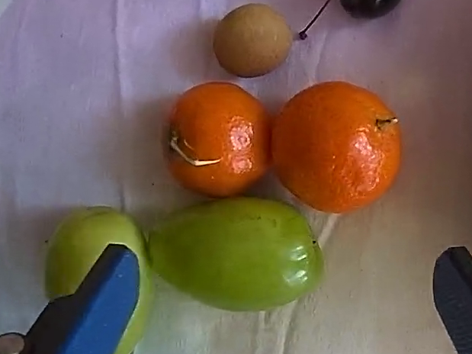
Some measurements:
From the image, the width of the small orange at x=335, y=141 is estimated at 1.5 inches.
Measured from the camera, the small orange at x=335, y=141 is 5.1 inches away.
